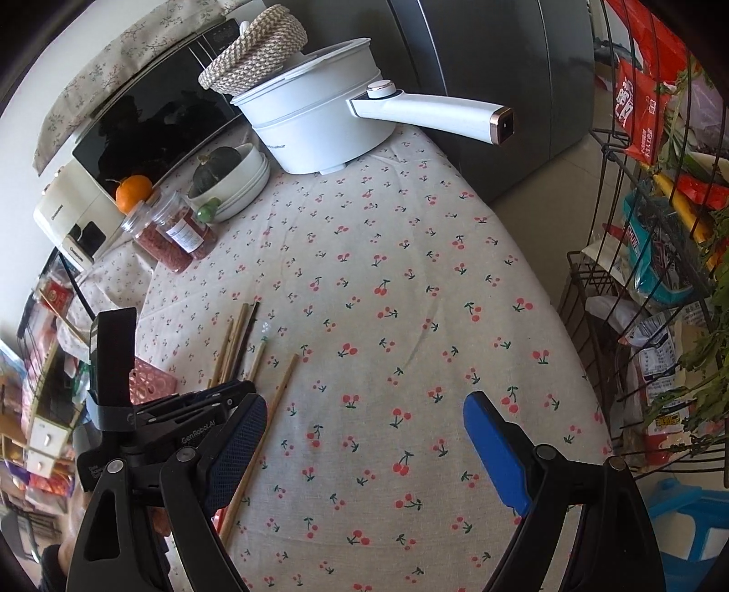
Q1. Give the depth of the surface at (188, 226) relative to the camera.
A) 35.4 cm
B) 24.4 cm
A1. A) 35.4 cm

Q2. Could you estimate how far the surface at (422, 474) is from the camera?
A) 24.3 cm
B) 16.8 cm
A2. B) 16.8 cm

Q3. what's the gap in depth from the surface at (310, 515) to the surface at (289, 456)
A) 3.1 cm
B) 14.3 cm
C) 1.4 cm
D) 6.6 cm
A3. A) 3.1 cm

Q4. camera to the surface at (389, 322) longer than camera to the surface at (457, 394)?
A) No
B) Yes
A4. B) Yes

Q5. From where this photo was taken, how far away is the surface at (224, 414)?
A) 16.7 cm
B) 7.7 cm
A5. A) 16.7 cm

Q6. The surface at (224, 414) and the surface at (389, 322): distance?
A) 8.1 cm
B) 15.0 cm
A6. B) 15.0 cm

